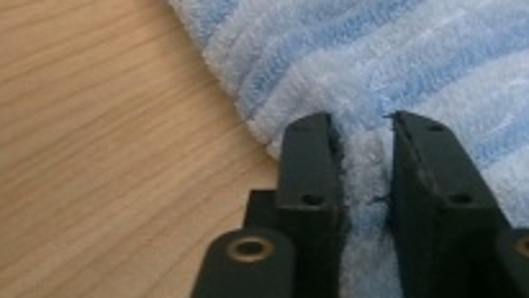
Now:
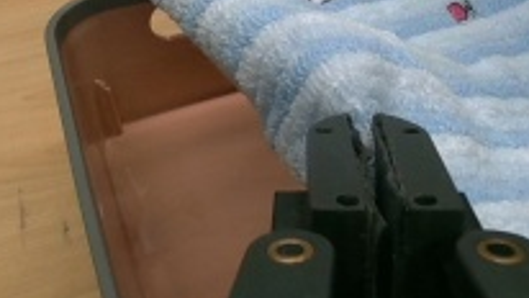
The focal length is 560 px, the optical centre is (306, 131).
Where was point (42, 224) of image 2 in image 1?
out of view
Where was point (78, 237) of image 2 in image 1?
out of view
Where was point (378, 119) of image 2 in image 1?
moved
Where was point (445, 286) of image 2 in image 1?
on the gripper
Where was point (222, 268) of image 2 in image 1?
out of view
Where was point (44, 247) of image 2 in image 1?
out of view
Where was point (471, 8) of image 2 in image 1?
moved
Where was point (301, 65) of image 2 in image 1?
moved
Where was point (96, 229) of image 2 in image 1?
out of view
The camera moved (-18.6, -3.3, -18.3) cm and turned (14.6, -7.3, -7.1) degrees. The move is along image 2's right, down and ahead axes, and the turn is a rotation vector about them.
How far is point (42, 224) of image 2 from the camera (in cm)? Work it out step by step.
Match in image 1: out of view, so can't triangulate
Depth ≈ 29.8 cm
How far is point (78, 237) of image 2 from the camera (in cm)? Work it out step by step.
Match in image 1: out of view, so can't triangulate
Depth ≈ 29.3 cm
